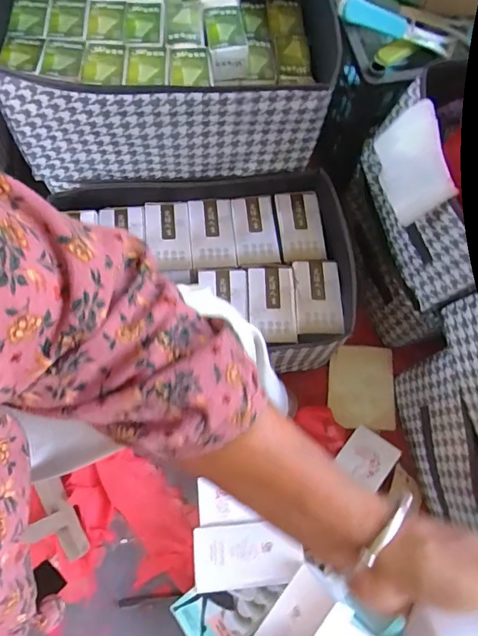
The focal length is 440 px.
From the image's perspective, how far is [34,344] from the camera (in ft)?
0.653

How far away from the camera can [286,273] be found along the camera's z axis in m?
0.668

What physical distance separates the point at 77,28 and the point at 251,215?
0.345 meters

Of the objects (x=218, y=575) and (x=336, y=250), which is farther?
(x=336, y=250)

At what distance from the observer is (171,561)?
2.155ft

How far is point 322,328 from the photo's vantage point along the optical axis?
2.093 ft

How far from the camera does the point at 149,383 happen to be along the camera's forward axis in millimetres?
220

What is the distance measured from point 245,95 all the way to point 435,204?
25.7 cm

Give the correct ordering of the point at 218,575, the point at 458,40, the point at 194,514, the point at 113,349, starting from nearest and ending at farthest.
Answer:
the point at 113,349
the point at 218,575
the point at 194,514
the point at 458,40

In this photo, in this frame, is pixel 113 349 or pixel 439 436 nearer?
pixel 113 349

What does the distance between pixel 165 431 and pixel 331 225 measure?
0.526m

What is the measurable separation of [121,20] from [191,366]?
58.9 centimetres

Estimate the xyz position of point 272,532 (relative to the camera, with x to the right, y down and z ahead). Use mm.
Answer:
(48, 306, 624)

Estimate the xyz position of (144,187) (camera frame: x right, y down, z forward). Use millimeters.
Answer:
(-144, -200, 668)

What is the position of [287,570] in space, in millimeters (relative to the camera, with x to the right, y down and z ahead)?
(66, 344, 596)

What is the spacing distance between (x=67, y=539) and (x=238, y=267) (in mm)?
477

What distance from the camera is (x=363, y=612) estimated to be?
1.934ft

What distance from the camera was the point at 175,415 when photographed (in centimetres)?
23.6

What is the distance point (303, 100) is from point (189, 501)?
0.589 meters

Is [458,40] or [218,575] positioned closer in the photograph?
[218,575]

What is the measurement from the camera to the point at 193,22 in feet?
1.959

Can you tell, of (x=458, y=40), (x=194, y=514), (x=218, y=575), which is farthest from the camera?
(x=458, y=40)

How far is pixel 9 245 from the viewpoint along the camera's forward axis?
0.176 metres
